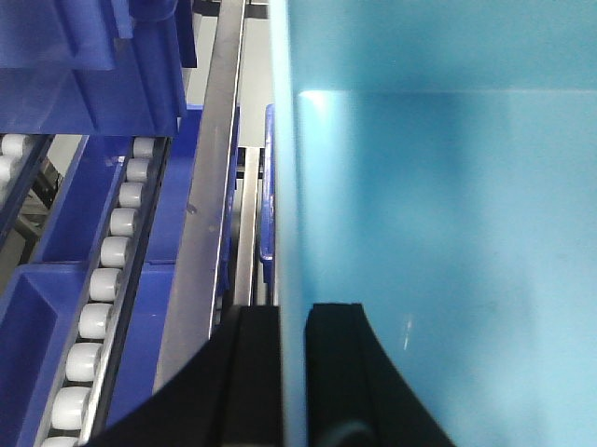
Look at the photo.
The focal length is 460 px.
<question>How far off is the spot at pixel (x=220, y=343) from the long grey metal strip seen at (x=201, y=241)?</question>
<answer>33.2 cm</answer>
<question>Depth of the long grey metal strip seen at (x=201, y=241) from the viewer?</question>
<answer>42.0 cm</answer>
<question>How far apart, point to point, are the spot at pixel (x=441, y=276) and the spot at pixel (x=412, y=241)?</question>
<answer>1.9 cm</answer>
<question>So how far away from us is the spot at pixel (x=220, y=343) in this picture?</question>
<answer>9.4 cm</answer>
<question>How much more remote from the camera is the spot at pixel (x=192, y=188) than the spot at pixel (x=499, y=244)?</question>
<answer>26.0 cm</answer>
<question>i need the depth for the spot at pixel (x=412, y=241)</question>
<answer>20.6 cm</answer>
